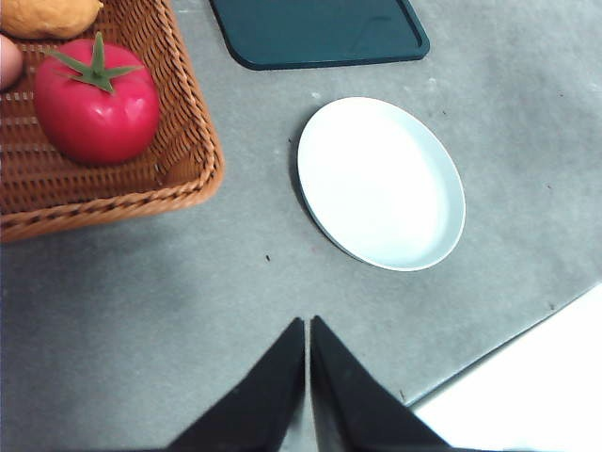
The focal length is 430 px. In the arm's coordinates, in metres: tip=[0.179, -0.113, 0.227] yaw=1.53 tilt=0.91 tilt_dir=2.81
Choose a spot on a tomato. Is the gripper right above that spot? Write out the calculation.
Tomato: at (95, 91)
Going straight down, the gripper lands at: (205, 405)
Offset right in the picture ~ -0.099 m
Offset up in the picture ~ 0.166 m
Picture right, in the arm's axes = (cos(yaw), sin(yaw)) = (cos(1.53), sin(1.53)) = (0.041, 0.999)
Picture up, in the arm's axes = (-sin(yaw), cos(yaw)) = (-0.999, 0.041)
Move = offset right * picture right + offset up * picture up = -0.099 * (0.041, 0.999) + 0.166 * (-0.999, 0.041) = (-0.170, -0.092) m
Goal = tip + move = (0.179, -0.113) + (-0.170, -0.092) = (0.009, -0.205) m
Distance to move = sqrt((-0.170)**2 + (-0.092)**2) = 0.193 m
Lined up (within 0.02 m)? 0.193 >= 0.02, so no
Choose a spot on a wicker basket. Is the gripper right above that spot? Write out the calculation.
Wicker basket: at (51, 193)
Going straight down, the gripper lands at: (205, 405)
Offset right in the picture ~ -0.125 m
Offset up in the picture ~ 0.132 m
Picture right, in the arm's axes = (cos(yaw), sin(yaw)) = (cos(1.53), sin(1.53)) = (0.041, 0.999)
Picture up, in the arm's axes = (-sin(yaw), cos(yaw)) = (-0.999, 0.041)
Move = offset right * picture right + offset up * picture up = -0.125 * (0.041, 0.999) + 0.132 * (-0.999, 0.041) = (-0.137, -0.119) m
Goal = tip + move = (0.179, -0.113) + (-0.137, -0.119) = (0.042, -0.232) m
Distance to move = sqrt((-0.137)**2 + (-0.119)**2) = 0.181 m
Lined up (within 0.02 m)? 0.181 >= 0.02, so no
